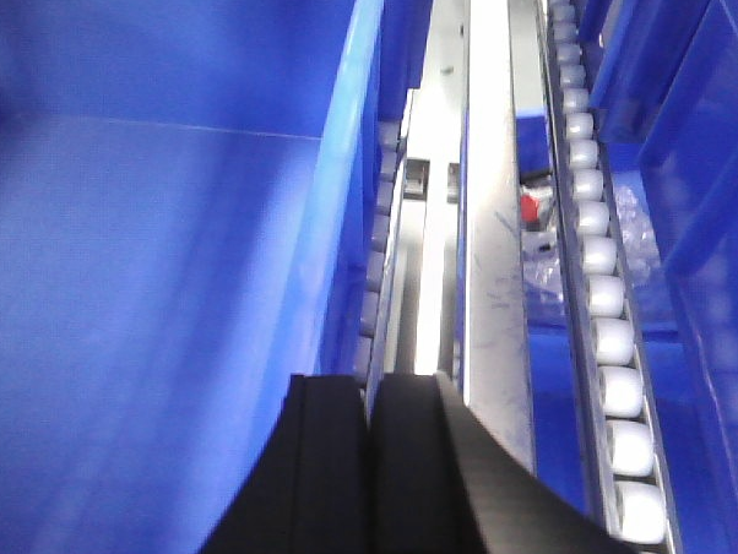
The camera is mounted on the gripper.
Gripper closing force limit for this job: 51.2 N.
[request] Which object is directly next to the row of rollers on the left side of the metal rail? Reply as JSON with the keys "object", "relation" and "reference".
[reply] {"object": "blue plastic bin", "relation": "next to", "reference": "left row of rollers"}
[request] the depth at the roller track at (597, 259), in centimetres? Just the number.
[reply] 42.7
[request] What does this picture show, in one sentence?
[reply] It shows a close view of blue plastic containers and metal roller tracks, with a dark gripper at the bottom edge.
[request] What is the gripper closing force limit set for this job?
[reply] The gripper closing force limit is 51.2 N.
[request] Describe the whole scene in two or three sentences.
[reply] The view looks along a metal rail with rows of small rollers on both sides, the right-hand row being white. A large blue plastic bin or tray fills the left side, and more blue plastic and a clear, shiny bag-like item with a red spot are visible on the right. Dark gripper fingers stick up into the bottom of the frame.
